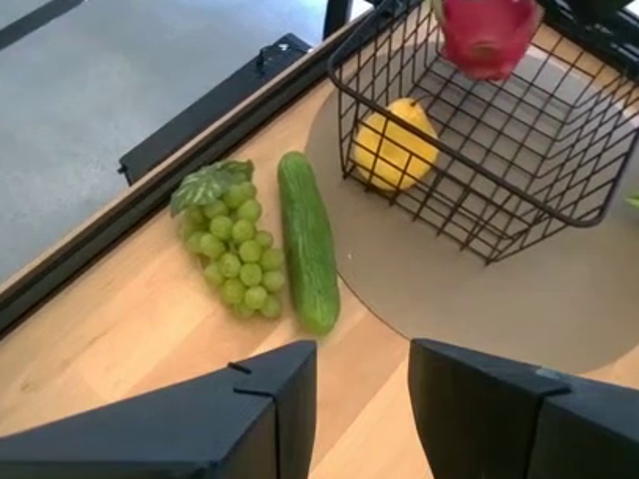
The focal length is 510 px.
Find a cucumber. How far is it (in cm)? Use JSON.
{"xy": [303, 212], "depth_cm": 42.7}
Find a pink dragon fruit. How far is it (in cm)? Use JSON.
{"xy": [489, 24], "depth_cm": 40.5}
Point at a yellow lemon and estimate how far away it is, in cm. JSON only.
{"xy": [394, 170], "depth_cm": 45.4}
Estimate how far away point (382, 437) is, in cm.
39.3
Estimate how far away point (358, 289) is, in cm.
43.6
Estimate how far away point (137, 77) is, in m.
1.56
